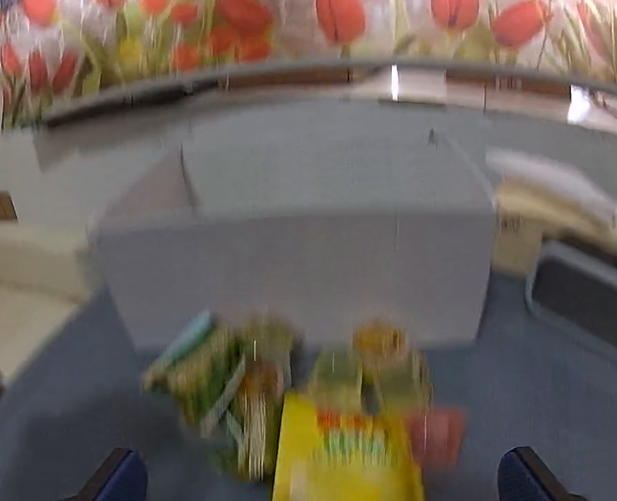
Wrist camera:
depth of the point at [477, 60]
[cm] Format: JSON
Answer:
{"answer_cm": 47.0}
For this image, determine the depth of the point at [125, 463]. [cm] Format: JSON
Answer:
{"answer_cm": 9.0}
Looking at this photo, what's the depth of the point at [601, 38], in cm? Format: JSON
Answer:
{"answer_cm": 39.3}
Of the point at [38, 233] and the point at [535, 183], which one is farther from the camera? Format: JSON
Answer:
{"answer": "point at [38, 233]"}
